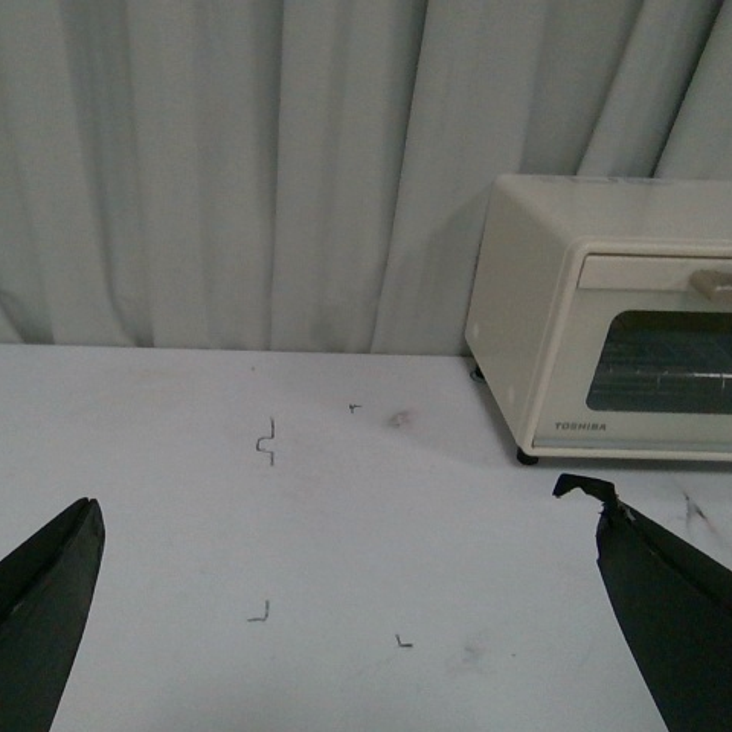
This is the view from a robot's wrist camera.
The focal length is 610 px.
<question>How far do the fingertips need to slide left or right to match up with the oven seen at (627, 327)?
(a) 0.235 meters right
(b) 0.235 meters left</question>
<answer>(a)</answer>
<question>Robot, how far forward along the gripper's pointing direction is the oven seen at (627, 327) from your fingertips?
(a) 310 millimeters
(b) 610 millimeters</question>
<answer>(a)</answer>
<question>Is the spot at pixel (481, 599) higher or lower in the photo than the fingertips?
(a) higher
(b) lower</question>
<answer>(b)</answer>
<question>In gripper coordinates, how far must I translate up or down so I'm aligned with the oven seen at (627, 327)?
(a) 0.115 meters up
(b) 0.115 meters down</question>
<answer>(b)</answer>
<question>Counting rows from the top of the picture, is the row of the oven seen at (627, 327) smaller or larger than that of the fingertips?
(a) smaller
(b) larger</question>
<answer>(a)</answer>
